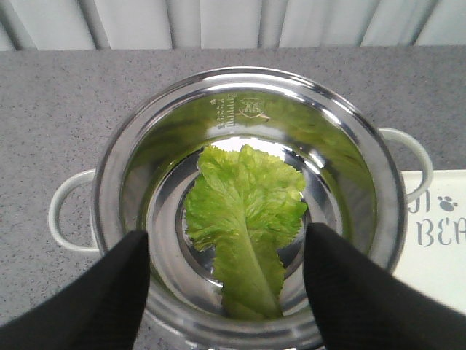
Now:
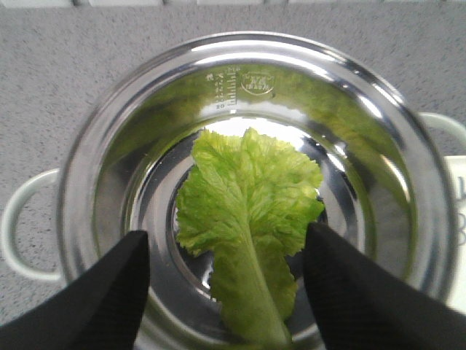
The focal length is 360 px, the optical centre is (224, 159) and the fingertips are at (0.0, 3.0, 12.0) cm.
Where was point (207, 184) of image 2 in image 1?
[210, 190]
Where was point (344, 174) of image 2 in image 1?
[324, 182]
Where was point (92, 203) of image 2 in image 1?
[121, 197]
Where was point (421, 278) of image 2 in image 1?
[378, 249]
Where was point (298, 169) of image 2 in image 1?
[286, 178]
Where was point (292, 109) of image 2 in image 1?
[280, 129]
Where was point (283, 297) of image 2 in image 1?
[273, 277]
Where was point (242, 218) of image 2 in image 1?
[239, 215]
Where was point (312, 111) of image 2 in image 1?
[296, 131]
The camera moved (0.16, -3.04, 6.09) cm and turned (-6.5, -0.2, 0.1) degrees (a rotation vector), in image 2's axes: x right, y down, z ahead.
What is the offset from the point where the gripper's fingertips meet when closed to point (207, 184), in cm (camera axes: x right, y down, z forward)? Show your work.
Same point in image 1: (210, 190)
Lens distortion: small
Corrected for the turn = (210, 190) rotated by (6.5, 0.2, -0.1) degrees = (211, 149)
Parallax in y = 149 − 184 = -35 px
Pixels from centre = 149 − 159 = -10 px
Depth = (focal length × move down − pixels from centre × move ahead) / parallax = (360 × (-3.04) − (-10) × 6.09) / (-35) = (-1094.4 − (-60.9)) / (-35) = -1033.5 / (-35) = 29.5 cm
Right of the camera = (x − centre x) × depth / focal length = (207 − 224) × 29.5 / 360 = -1.4 cm
Down from the camera = (y − centre y) × depth / focal length = (184 − 159) × 29.5 / 360 = 2.0 cm
Offset = (right, down, depth) − fingertips = (-1.4, 2.0, 29.5) − (0.0, 3.0, 12.0) = (-1.4, -1.0, 17.5) cm
Between the fingers? no
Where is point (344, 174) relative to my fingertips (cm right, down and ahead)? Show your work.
Same point in image 1: (324, 182)
Lens distortion: small
Corrected for the turn = (324, 182) rotated by (6.5, 0.2, -0.1) degrees = (325, 141)
Parallax in y = 141 − 174 = -33 px
Pixels from centre = 141 − 159 = -18 px
Depth = (focal length × move down − pixels from centre × move ahead) / parallax = (360 × (-3.04) − (-18) × 6.09) / (-33) = (-1094.4 − (-109.62)) / (-33) = -984.78 / (-33) = 29.8 cm
Right of the camera = (x − centre x) × depth / focal length = (344 − 224) × 29.8 / 360 = 9.9 cm
Down from the camera = (y − centre y) × depth / focal length = (174 − 159) × 29.8 / 360 = 1.2 cm
Offset = (right, down, depth) − fingertips = (9.9, 1.2, 29.8) − (0.0, 3.0, 12.0) = (9.9, -1.8, 17.8) cm
Between the fingers? no
